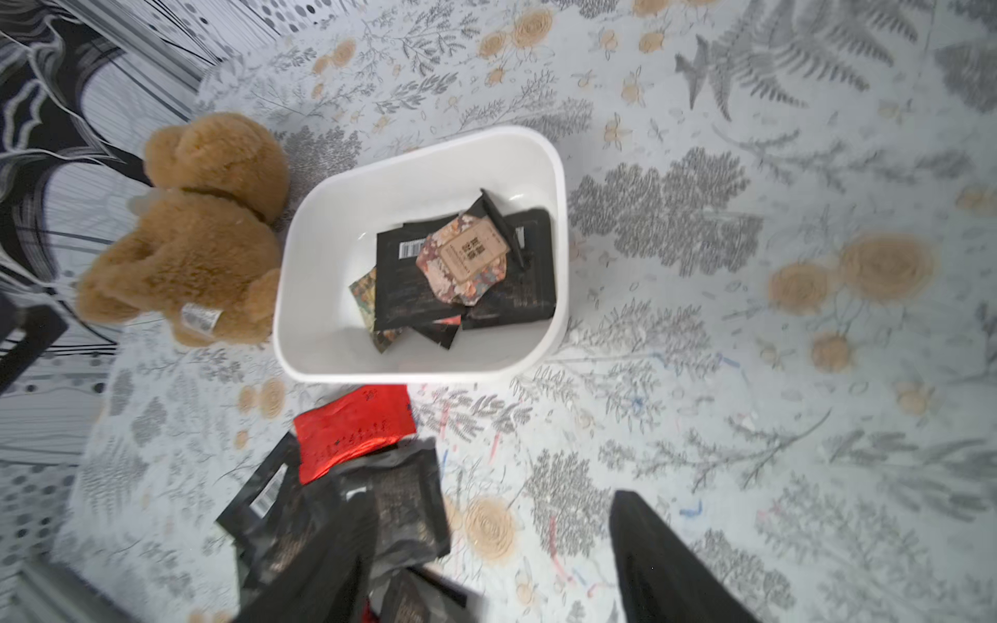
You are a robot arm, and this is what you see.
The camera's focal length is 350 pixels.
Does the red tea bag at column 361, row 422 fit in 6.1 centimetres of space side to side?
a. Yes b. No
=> a
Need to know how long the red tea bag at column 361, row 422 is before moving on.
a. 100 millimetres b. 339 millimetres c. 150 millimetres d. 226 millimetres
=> a
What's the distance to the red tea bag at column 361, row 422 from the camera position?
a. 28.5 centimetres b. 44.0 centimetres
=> a
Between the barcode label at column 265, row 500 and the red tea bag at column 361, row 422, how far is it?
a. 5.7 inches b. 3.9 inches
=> b
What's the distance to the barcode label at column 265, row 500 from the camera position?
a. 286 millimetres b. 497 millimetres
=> a
